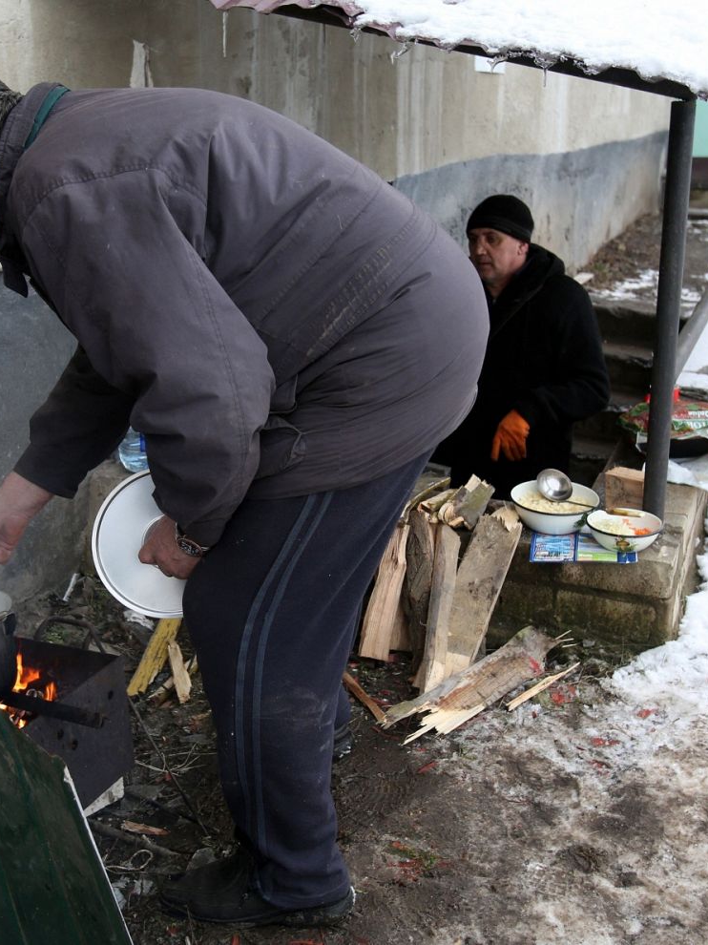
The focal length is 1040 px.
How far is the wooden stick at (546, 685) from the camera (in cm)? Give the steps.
Opposite edges: (506, 708), (579, 661)
Real size ≈ 33.4 cm
Apparent size = √((579 − 506)² + (708 − 661)²) = 87 px
Depth = focal length × real size ÷ apparent size = 1040 × 33.4 ÷ 87 = 399.3 cm
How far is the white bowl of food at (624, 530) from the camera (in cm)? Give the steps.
Opposite edges: (585, 525), (661, 534)
Real size ≈ 30.7 cm
Apparent size = √((661 − 585)² + (534 − 525)²) = 77 px
Depth = focal length × real size ÷ apparent size = 1040 × 30.7 ÷ 77 = 414.6 cm
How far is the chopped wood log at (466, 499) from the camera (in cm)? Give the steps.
Opposite edges: (483, 480), (450, 526)
Real size ≈ 23.7 cm
Apparent size = √((483 − 450)² + (526 − 480)²) = 57 px
Depth = focal length × real size ÷ apparent size = 1040 × 23.7 ÷ 57 = 432.4 cm
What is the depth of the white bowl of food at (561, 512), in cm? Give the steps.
Opposite edges: (511, 499), (599, 505)
Real size ≈ 36.8 cm
Apparent size = √((599 − 511)² + (505 − 499)²) = 88 px
Depth = focal length × real size ÷ apparent size = 1040 × 36.8 ÷ 88 = 434.9 cm
